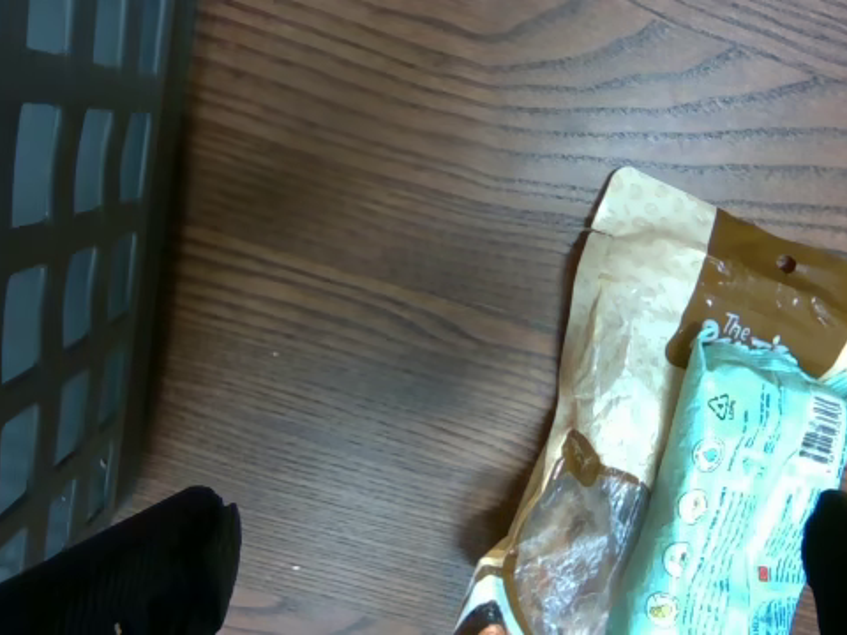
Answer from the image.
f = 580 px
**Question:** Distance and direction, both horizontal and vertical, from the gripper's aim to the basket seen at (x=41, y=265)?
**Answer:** Left by 11 centimeters / up by 2 centimeters

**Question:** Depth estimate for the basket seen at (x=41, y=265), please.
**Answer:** 13 centimeters

